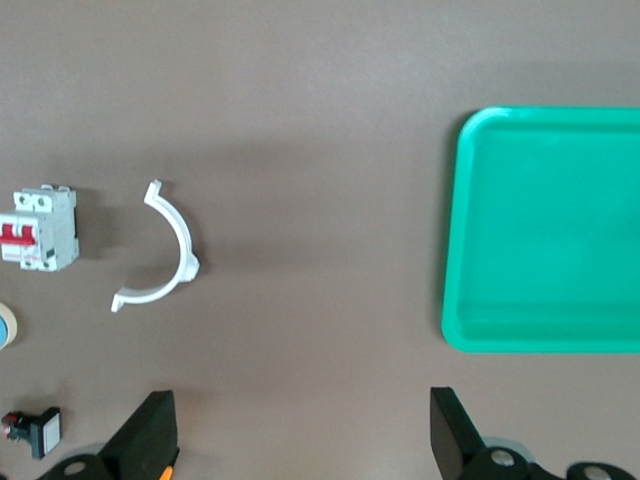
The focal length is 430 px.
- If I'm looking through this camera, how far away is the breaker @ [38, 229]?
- Estimated at 40.4 centimeters.
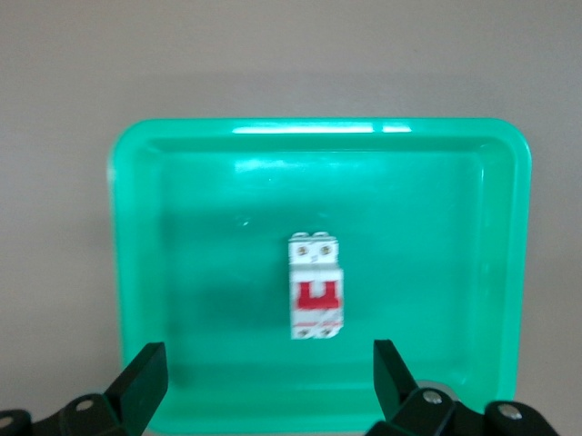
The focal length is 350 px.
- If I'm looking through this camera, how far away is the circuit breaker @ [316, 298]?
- Estimated at 24.7 centimeters.
